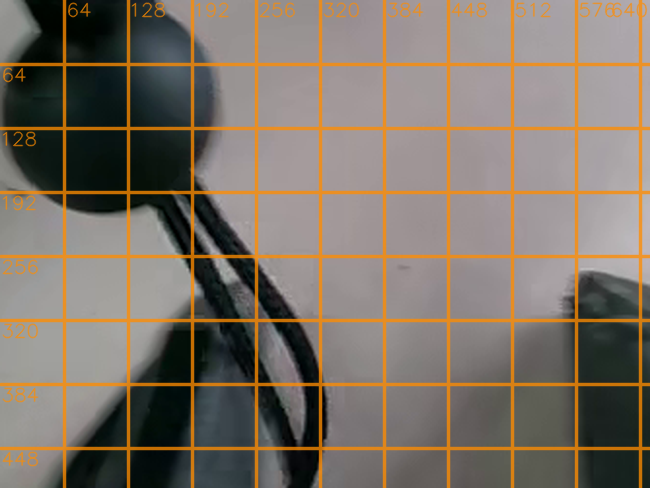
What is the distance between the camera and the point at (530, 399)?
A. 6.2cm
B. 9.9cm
B.
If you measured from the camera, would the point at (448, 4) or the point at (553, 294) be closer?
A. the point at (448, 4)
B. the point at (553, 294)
B.
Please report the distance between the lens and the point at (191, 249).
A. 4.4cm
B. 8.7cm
B.
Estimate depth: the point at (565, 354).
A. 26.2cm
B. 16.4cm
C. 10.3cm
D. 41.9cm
C.
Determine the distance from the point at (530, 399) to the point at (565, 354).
0.8cm
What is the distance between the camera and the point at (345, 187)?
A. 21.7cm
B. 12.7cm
B.
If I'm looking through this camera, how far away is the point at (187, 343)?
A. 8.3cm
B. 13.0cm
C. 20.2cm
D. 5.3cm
A.
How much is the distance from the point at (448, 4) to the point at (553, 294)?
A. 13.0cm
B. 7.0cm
B.
